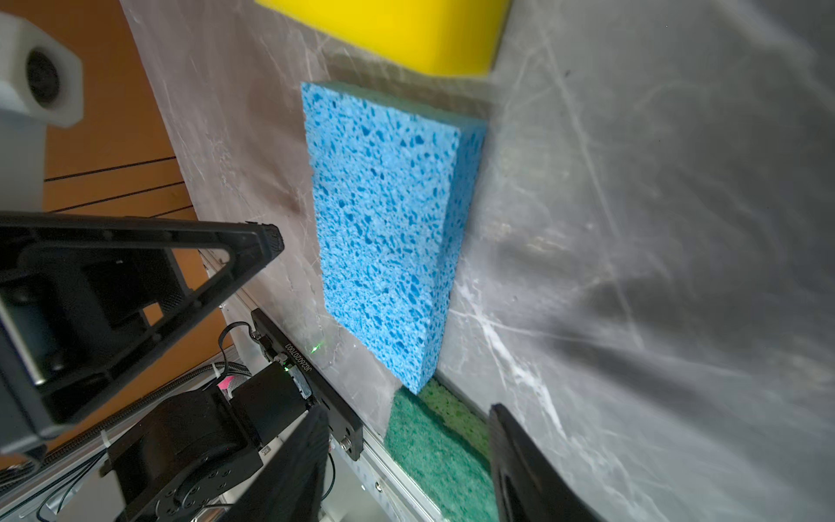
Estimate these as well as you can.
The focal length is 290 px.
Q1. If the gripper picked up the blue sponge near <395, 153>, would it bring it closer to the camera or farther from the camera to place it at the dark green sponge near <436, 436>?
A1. farther

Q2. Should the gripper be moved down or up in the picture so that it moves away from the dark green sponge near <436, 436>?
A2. up

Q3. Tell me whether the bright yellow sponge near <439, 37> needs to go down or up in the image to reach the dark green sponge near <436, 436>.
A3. down

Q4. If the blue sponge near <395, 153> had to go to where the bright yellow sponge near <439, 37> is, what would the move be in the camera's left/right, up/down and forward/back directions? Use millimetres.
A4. 11 right, 13 up, 34 back

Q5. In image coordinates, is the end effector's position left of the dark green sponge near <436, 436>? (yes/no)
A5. Yes

